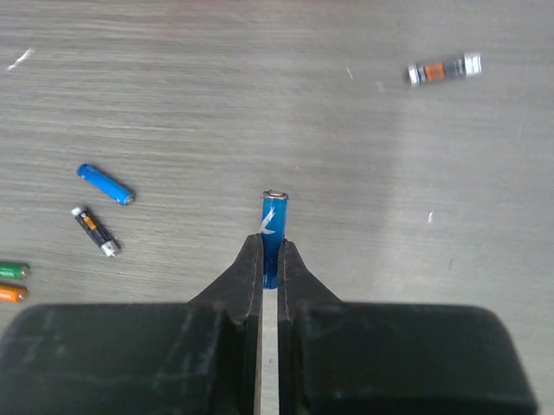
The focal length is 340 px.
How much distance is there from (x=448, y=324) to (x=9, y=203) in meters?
0.31

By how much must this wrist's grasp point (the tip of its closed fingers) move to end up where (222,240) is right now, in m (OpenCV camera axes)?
(-0.037, 0.006, 0.088)

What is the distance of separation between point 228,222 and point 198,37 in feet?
0.42

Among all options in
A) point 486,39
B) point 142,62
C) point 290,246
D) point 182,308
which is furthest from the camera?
point 142,62

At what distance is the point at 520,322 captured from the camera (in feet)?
0.72

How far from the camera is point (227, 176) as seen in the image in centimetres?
23.4

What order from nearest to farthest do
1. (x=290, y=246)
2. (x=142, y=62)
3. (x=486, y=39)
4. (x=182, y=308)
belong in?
(x=182, y=308)
(x=290, y=246)
(x=486, y=39)
(x=142, y=62)

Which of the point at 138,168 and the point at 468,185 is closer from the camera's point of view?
the point at 468,185

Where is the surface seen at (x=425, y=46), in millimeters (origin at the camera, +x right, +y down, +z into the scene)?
(94, -103, 214)

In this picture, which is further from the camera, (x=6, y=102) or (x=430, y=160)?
(x=6, y=102)

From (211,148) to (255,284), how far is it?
153 mm

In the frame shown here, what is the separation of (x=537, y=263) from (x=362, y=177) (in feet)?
0.41

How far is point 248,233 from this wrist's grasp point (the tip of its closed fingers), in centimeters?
8.8

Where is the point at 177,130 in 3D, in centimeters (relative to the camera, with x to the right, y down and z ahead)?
(-7.0, -5.3, 23.5)

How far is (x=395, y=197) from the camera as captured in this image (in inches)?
8.78

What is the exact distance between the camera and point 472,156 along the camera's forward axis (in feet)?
0.71

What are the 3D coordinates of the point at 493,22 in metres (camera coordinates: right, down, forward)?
(0.134, -0.116, 0.209)

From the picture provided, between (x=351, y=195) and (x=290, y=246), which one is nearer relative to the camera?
(x=290, y=246)

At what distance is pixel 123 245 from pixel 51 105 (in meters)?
0.12

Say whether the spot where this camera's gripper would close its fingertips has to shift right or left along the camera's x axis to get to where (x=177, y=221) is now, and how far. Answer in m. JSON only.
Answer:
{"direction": "left", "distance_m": 0.069}

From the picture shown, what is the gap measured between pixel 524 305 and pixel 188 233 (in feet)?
0.75

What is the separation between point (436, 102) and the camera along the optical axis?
21.6 cm

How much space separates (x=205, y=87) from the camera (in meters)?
0.23

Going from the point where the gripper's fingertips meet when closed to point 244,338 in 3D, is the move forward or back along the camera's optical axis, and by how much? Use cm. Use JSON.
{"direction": "back", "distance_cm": 7.4}

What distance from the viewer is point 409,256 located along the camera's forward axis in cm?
22.5

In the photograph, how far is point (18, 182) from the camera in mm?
250

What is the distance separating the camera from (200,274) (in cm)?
24.1
